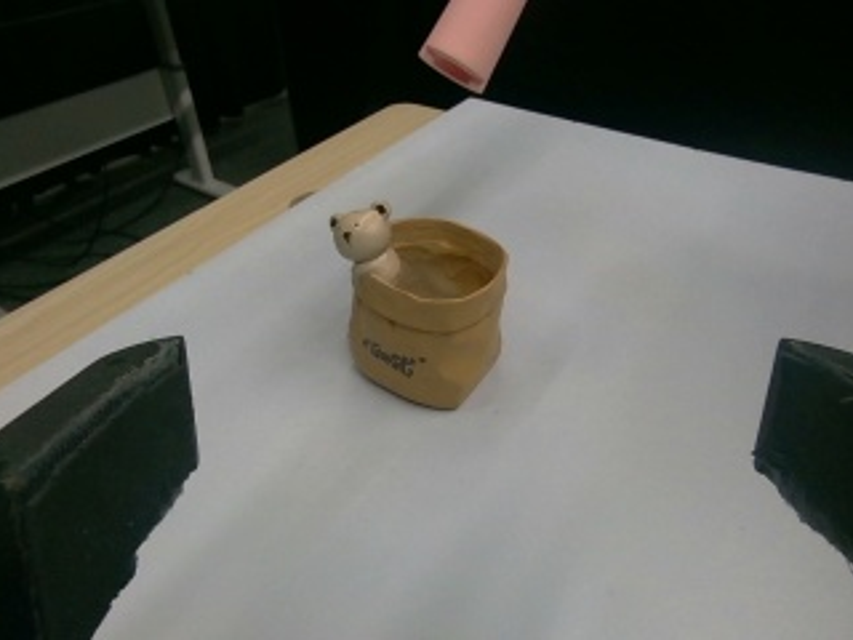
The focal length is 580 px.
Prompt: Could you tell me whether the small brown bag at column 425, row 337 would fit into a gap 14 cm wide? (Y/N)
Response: Y

